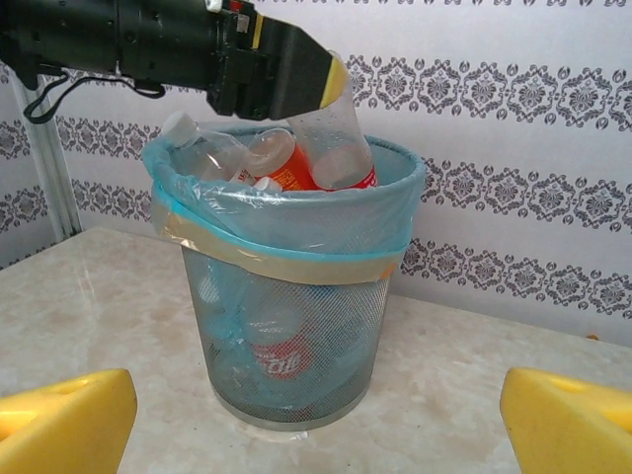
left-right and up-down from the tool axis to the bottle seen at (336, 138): right: 1.8 cm and up: 0.4 cm
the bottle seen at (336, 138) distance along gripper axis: 28.4 cm
